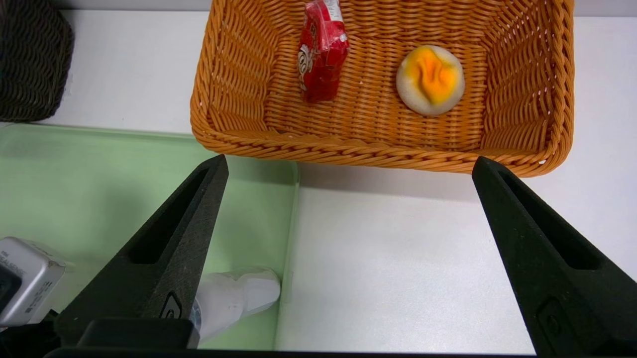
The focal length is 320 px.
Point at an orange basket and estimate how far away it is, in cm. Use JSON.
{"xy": [229, 75], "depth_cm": 30.2}
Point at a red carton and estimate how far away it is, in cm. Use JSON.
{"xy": [321, 54], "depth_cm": 25.1}
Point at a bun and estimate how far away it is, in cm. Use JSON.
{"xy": [431, 79], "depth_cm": 29.0}
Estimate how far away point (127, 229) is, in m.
0.349
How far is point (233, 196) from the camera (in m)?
0.341
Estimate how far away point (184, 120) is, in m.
0.370
